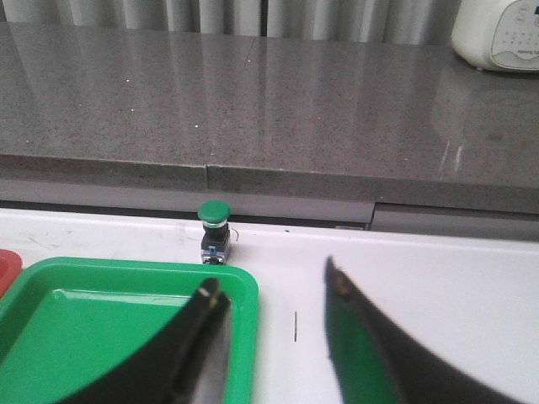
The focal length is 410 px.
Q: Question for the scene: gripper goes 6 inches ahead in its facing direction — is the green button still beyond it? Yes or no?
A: Yes.
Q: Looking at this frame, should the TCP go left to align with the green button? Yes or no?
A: Yes.
